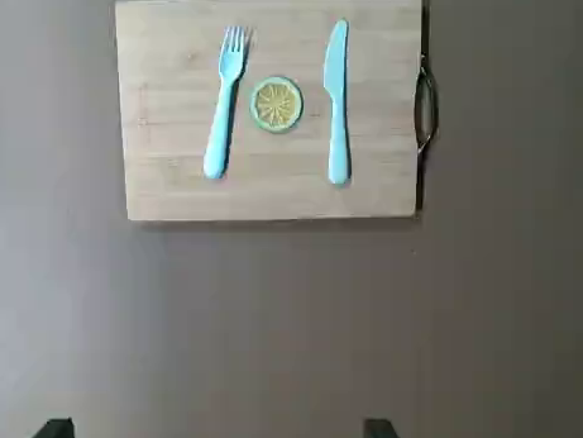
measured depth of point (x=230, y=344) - 59.3 cm
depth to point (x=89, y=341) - 58.0 cm
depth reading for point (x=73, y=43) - 54.3 cm
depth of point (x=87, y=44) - 54.4 cm
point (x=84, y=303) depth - 57.4 cm
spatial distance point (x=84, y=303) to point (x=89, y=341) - 4.9 cm
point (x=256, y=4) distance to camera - 54.9 cm
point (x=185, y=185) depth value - 55.9 cm
